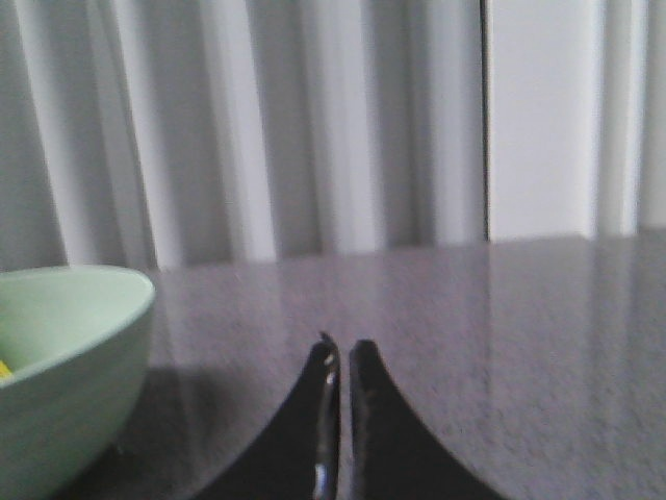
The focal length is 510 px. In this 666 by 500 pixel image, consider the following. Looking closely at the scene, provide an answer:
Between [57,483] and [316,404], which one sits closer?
[316,404]

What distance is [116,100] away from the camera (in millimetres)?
659

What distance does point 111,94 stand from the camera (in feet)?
2.159

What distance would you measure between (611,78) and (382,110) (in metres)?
0.275

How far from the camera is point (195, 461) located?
0.289 m

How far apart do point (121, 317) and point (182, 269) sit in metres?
0.359

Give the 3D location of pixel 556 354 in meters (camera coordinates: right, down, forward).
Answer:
(0.157, 0.083, 0.368)

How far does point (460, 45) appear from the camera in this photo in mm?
628

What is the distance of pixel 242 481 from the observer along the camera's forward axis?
0.219 ft

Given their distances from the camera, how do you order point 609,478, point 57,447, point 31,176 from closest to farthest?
point 57,447 → point 609,478 → point 31,176

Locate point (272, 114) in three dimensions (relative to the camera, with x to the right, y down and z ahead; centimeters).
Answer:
(-8.4, -16.1, 65.5)

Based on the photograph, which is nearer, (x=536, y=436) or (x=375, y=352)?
(x=375, y=352)

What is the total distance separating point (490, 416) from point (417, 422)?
25.0 centimetres

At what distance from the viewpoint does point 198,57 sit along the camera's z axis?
25.33 inches

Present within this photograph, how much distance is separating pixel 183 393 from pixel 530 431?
0.231 meters

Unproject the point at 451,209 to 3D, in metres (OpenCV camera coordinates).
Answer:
(0.154, -0.039, 0.687)

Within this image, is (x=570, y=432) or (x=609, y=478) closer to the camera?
(x=609, y=478)

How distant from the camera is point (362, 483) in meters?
0.065

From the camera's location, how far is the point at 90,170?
679 millimetres

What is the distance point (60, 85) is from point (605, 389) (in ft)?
2.199

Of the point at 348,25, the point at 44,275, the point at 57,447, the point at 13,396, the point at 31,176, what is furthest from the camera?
the point at 31,176

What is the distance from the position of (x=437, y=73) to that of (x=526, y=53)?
10.7 cm

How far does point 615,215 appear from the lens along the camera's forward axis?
658mm
